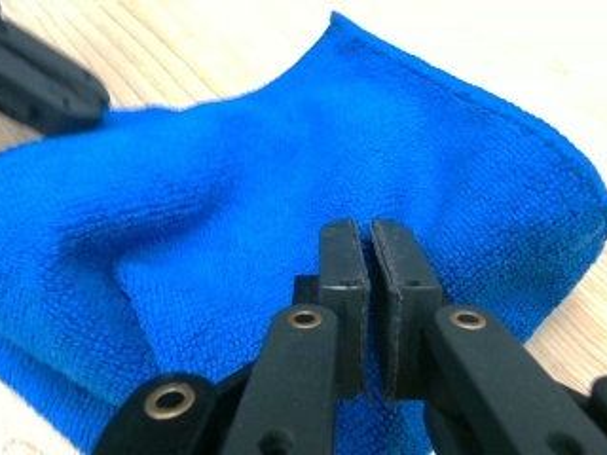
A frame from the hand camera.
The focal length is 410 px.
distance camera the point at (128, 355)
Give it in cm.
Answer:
9.6 centimetres
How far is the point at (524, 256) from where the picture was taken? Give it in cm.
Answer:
9.5 centimetres
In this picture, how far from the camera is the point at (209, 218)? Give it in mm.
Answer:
139 millimetres
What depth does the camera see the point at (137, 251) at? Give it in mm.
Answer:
119 millimetres
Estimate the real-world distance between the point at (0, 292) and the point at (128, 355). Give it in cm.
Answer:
4.8 centimetres
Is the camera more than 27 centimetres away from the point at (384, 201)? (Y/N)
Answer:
N
